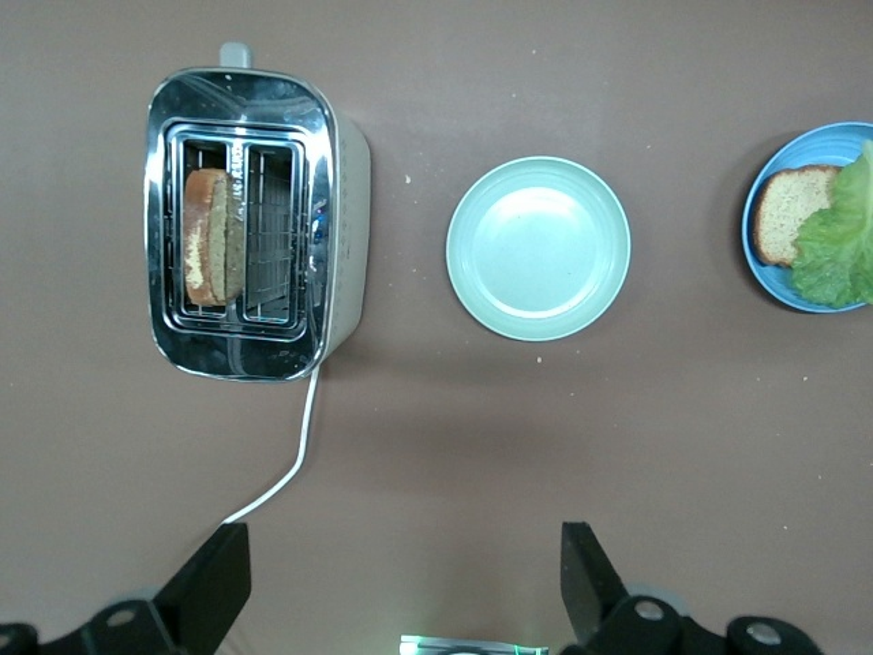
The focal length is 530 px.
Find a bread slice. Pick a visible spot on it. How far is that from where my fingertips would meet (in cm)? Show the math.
Where the fingertips would meet: at (407, 533), depth ≈ 16.4 cm
Bread slice: at (793, 194), depth ≈ 55.5 cm
Forward = object depth - fingertip depth = 55.5 - 16.4 = 39.1 cm
Right of the fingertips ≈ 38.4 cm
Down from the fingertips ≈ -21.0 cm
Straight-line distance = sqrt(forward^2 + right^2 + down^2) = sqrt(39.1^2 + 38.4^2 + (-21.0)^2) = 58.7 cm
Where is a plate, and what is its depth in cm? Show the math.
Pixel: (538, 244)
Edges: (446, 249), (629, 249)
Apparent size = 629 - 446 = 183 px
Real size ≈ 19.8 cm
Depth = focal length * real size / apparent size = 530 * 19.8 / 183 = 57.3 cm
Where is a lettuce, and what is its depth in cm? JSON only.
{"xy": [832, 269], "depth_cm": 55.5}
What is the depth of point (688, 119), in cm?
56.5
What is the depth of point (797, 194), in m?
0.555
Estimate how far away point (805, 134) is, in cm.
54.3
